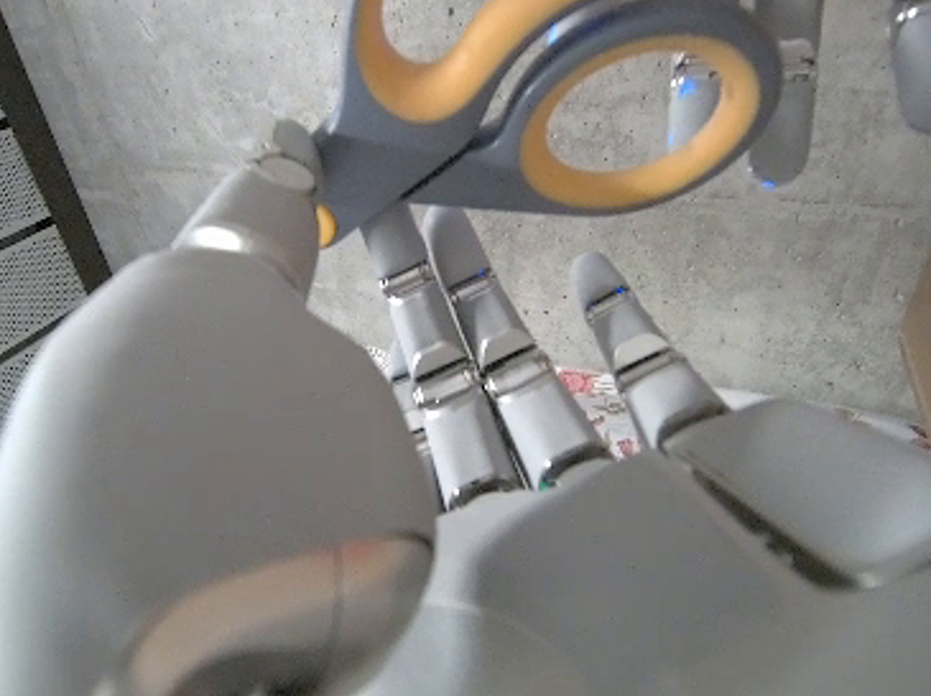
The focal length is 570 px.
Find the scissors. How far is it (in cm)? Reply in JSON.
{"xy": [409, 144], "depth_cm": 12.5}
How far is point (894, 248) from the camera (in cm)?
68.2
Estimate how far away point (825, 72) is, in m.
0.627
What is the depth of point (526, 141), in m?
0.121
